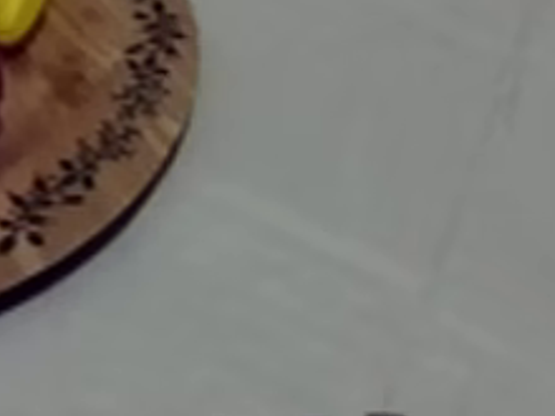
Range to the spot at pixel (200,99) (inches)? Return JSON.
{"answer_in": 15.8}
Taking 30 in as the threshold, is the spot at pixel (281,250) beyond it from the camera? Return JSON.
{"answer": false}
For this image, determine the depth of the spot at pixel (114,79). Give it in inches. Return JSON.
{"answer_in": 15.2}
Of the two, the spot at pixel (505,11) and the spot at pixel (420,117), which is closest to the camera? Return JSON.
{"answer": "spot at pixel (420,117)"}
